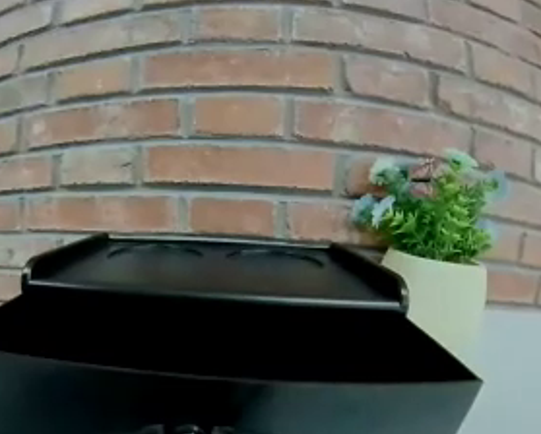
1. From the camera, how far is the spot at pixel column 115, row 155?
It's roughly 34.8 centimeters from the lens.
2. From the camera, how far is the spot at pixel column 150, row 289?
It's roughly 15.0 centimeters from the lens.
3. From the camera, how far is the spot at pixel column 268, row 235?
It's roughly 37.5 centimeters from the lens.
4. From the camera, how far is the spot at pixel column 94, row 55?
It's roughly 33.6 centimeters from the lens.
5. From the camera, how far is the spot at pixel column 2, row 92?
It's roughly 32.2 centimeters from the lens.
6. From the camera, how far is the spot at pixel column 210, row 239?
It's roughly 36.9 centimeters from the lens.
